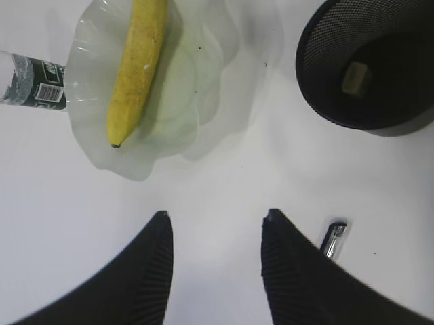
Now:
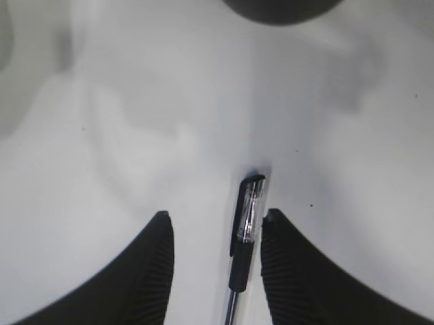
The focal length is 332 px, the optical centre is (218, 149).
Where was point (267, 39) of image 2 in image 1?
[362, 145]
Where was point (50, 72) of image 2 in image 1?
[229, 134]
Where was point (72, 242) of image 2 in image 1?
[211, 234]
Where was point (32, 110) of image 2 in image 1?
[213, 151]
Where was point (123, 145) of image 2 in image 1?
[258, 184]
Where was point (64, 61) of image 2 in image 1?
[239, 130]
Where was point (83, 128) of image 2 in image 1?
[238, 169]
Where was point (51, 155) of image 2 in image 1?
[215, 179]
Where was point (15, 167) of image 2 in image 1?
[192, 181]
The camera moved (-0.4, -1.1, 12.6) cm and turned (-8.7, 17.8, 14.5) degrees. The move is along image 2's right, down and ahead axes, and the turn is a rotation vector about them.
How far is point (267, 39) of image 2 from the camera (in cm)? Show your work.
In image 1: (362, 145)
Lens distortion: small
Without the rotation = (362, 145) rotated by (8.7, -17.8, -14.5) degrees = (242, 75)
Disparity in y = 75 - 39 = 36 px
Pixels from centre = 75 - 149 = -74 px
Depth = (focal length * move down - pixels from centre * move ahead) / disparity = (332 * (-1.1) - (-74) * 12.6) / 36 = (-365.2 - (-932.4)) / 36 = 567.2 / 36 = 15.8 cm
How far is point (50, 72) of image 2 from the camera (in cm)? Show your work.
In image 1: (229, 134)
Lens distortion: small
Without the rotation = (229, 134) rotated by (8.7, -17.8, -14.5) degrees = (112, 92)
Disparity in x = 112 - 50 = 62 px
Pixels from centre = 112 - 218 = -106 px
Depth = (focal length * move right - pixels from centre * move ahead) / disparity = (332 * (-0.4) - (-106) * 12.6) / 62 = (-132.8 - (-1335.6)) / 62 = 1202.8 / 62 = 19.4 cm
